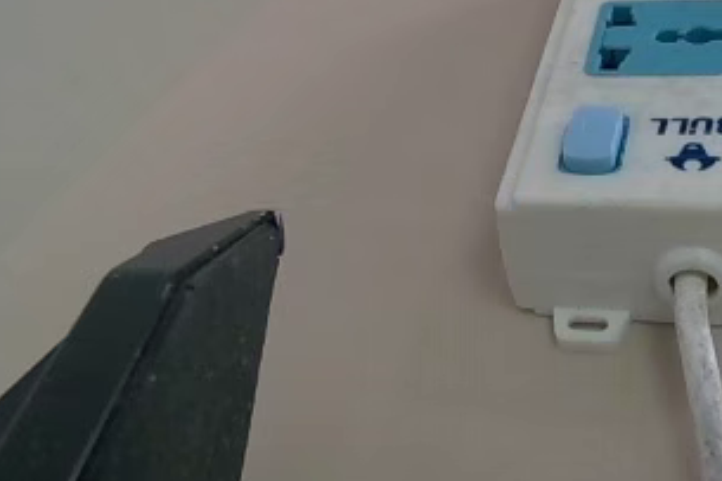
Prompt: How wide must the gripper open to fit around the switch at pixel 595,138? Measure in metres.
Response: about 0.011 m

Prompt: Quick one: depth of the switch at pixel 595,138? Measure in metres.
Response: about 0.181 m

